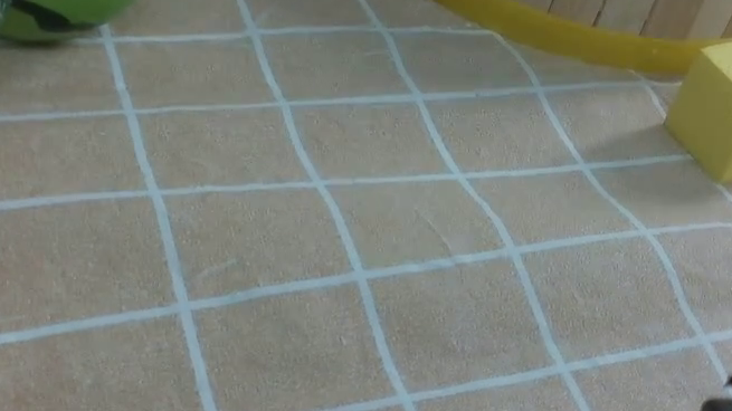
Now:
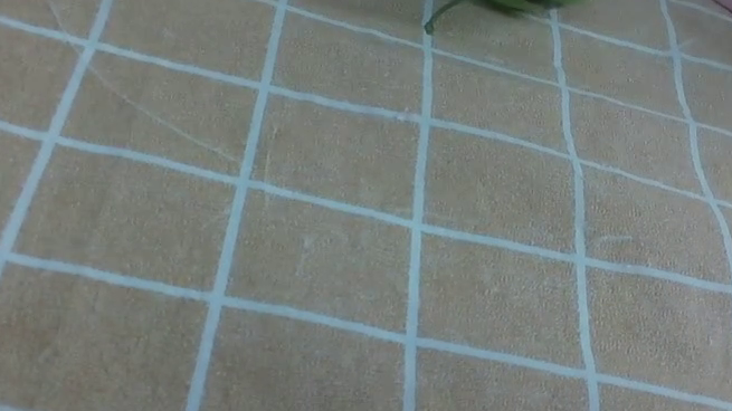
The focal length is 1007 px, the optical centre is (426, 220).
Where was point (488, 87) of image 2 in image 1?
[40, 144]
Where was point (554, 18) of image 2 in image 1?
[107, 33]
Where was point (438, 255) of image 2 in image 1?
[12, 367]
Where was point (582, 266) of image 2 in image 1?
[187, 313]
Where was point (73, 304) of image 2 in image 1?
out of view
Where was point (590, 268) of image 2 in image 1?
[197, 312]
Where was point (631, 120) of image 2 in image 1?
[216, 123]
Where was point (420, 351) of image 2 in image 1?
out of view
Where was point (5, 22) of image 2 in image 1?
out of view
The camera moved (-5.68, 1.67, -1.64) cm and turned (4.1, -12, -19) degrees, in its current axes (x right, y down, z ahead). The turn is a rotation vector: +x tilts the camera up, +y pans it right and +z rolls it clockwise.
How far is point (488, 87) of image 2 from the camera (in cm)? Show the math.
Same point in image 1: (40, 144)
Lens distortion: small
Without the rotation = (40, 144) rotated by (-4.1, 12, 19) degrees = (296, 136)
Disparity in x = 296 - 488 = -192 px
Pixels from centre = 296 - 426 = -130 px
Depth = (focal length * move right - pixels from centre * move ahead) / disparity = (1007 * (-5.68) - (-130) * (-1.64)) / (-192) = (-5719.76 - 213.2) / (-192) = -5932.96 / (-192) = 30.9 cm
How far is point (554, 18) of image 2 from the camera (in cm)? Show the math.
Same point in image 1: (107, 33)
Lens distortion: small
Without the rotation = (107, 33) rotated by (-4.1, 12, 19) degrees = (388, 56)
Disparity in x = 388 - 554 = -166 px
Pixels from centre = 388 - 426 = -38 px
Depth = (focal length * move right - pixels from centre * move ahead) / disparity = (1007 * (-5.68) - (-38) * (-1.64)) / (-166) = (-5719.76 - 62.32) / (-166) = -5782.08 / (-166) = 34.8 cm
